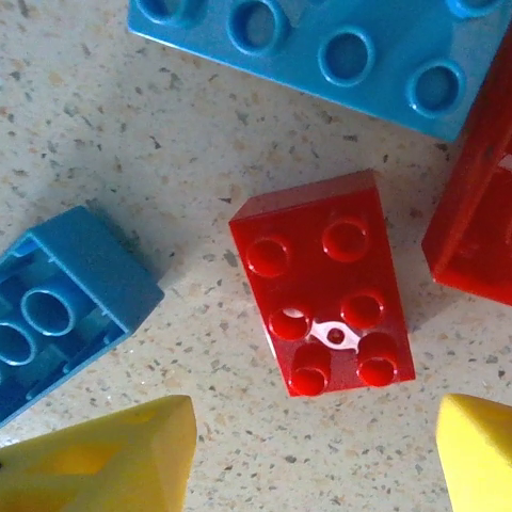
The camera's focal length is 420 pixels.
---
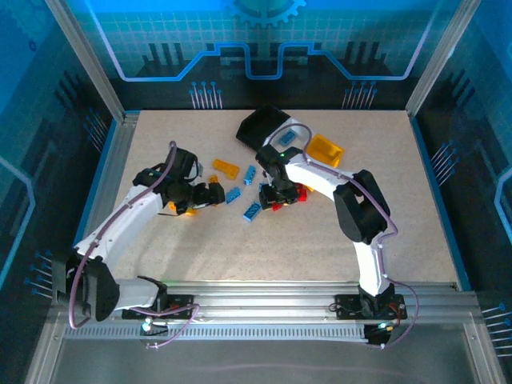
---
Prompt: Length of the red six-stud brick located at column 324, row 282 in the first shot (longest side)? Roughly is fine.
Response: 5cm.

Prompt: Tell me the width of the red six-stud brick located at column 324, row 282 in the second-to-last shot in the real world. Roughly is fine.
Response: 3cm.

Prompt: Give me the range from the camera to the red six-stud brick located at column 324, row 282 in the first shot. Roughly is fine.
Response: 9cm.

